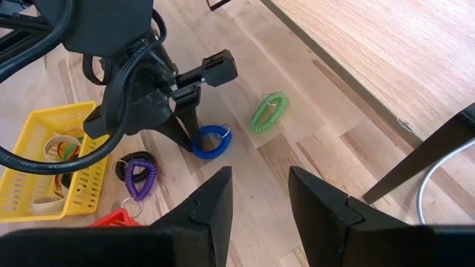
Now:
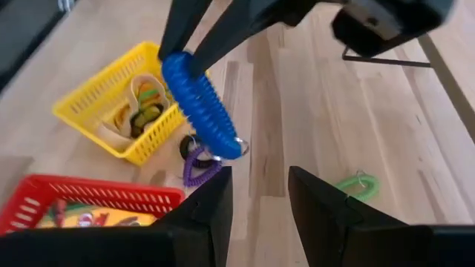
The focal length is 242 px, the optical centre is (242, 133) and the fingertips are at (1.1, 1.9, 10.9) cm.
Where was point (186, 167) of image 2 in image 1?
[129, 187]
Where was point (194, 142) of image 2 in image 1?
[126, 164]
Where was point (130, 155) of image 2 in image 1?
[70, 210]
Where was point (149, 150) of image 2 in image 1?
[93, 194]
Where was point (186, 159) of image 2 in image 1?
[125, 180]
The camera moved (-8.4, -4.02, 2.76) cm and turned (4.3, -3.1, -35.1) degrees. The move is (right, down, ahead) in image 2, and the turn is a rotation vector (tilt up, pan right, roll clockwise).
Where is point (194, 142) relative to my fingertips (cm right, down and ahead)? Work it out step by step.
In image 1: (126, 164)
Lens distortion: small
Corrected for the turn = (126, 164) rotated by (-4.3, 3.1, 35.1) degrees = (139, 113)
Parallax in x = 139 - 194 = -55 px
Pixels from centre = 139 - 242 = -103 px
Depth = (focal length * move right - pixels from centre * move ahead) / parallax = (242 * (-8.4) - (-103) * 2.76) / (-55) = (-2032.8 - (-284.28)) / (-55) = -1748.52 / (-55) = 31.8 cm
Right of the camera = (x - centre x) * depth / focal length = (194 - 242) * 31.8 / 242 = -6.3 cm
Down from the camera = (y - centre y) * depth / focal length = (142 - 133) * 31.8 / 242 = 1.2 cm
Offset = (right, down, depth) - fingertips = (-6.3, 1.2, 31.8) - (1.1, 1.9, 10.9) = (-7.4, -0.7, 20.9) cm
If I closed now, would that point be between the fingertips? no
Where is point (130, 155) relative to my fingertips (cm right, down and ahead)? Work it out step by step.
In image 1: (70, 210)
Lens distortion: small
Corrected for the turn = (70, 210) rotated by (-4.3, 3.1, 35.1) degrees = (69, 119)
Parallax in x = 69 - 130 = -61 px
Pixels from centre = 69 - 242 = -173 px
Depth = (focal length * move right - pixels from centre * move ahead) / parallax = (242 * (-8.4) - (-173) * 2.76) / (-61) = (-2032.8 - (-477.48)) / (-61) = -1555.32 / (-61) = 25.5 cm
Right of the camera = (x - centre x) * depth / focal length = (130 - 242) * 25.5 / 242 = -11.8 cm
Down from the camera = (y - centre y) * depth / focal length = (155 - 133) * 25.5 / 242 = 2.3 cm
Offset = (right, down, depth) - fingertips = (-11.8, 2.3, 25.5) - (1.1, 1.9, 10.9) = (-12.9, 0.4, 14.6) cm
If I closed now, would that point be between the fingertips? no
